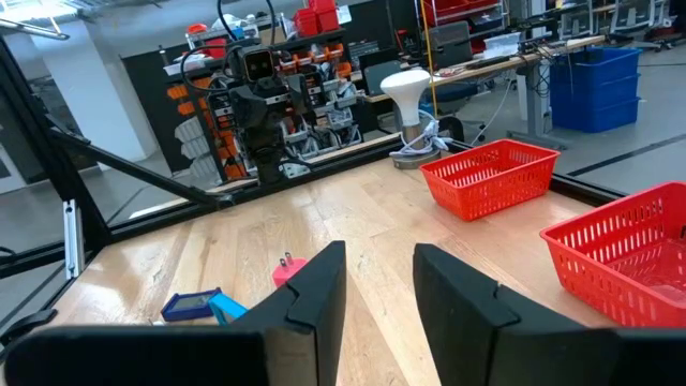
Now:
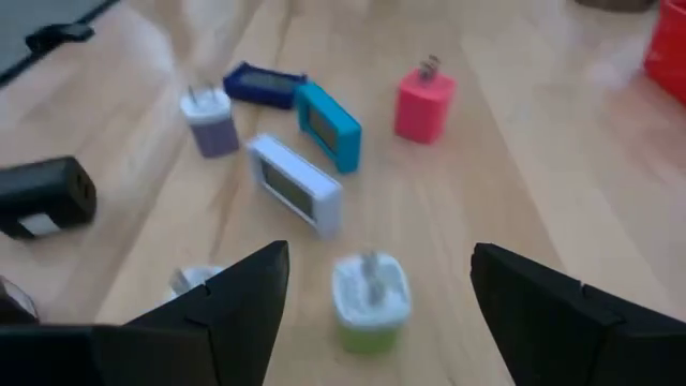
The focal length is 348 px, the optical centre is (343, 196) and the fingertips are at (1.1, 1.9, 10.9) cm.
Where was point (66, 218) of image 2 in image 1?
out of view
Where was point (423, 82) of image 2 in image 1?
[285, 268]
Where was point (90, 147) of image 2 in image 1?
out of view
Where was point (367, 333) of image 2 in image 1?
out of view
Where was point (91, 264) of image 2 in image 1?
out of view
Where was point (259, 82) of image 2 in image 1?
[187, 304]
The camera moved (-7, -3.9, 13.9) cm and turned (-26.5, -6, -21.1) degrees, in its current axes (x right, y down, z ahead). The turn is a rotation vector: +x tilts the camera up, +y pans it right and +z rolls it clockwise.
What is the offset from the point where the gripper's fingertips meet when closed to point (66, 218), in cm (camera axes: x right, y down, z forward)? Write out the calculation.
Match in image 1: out of view, so can't triangulate
Depth by eye ≈ 19.0 cm
Right of the camera ≈ -15.3 cm
Down from the camera ≈ 1.2 cm
From the fingertips = (right, down, depth) − fingertips = (-15.3, 1.2, 19.0) − (1.1, 1.9, 10.9) = (-16.4, -0.7, 8.1) cm
If I closed now, would that point be between the fingertips? no
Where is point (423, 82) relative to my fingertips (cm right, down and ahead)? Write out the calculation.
Match in image 1: (285, 268)
Lens distortion: small
With the camera's turn undone = (285, 268) rotated by (26.5, 6, 21.1) degrees = (329, 88)
Parallax in x = 329 − 423 = -94 px
Pixels from centre = 329 − 343 = -14 px
Depth = (focal length × move right − pixels from centre × move ahead) / parallax = (348 × (-7) − (-14) × 13.9) / (-94) = (-2436 − (-194.6)) / (-94) = -2241.4 / (-94) = 23.8 cm
Right of the camera = (x − centre x) × depth / focal length = (423 − 343) × 23.8 / 348 = 5.5 cm
Down from the camera = (y − centre y) × depth / focal length = (82 − 196) × 23.8 / 348 = -7.8 cm
From the fingertips = (right, down, depth) − fingertips = (5.5, -7.8, 23.8) − (1.1, 1.9, 10.9) = (4.4, -9.7, 12.9) cm
If I closed now, would that point be between the fingertips? no
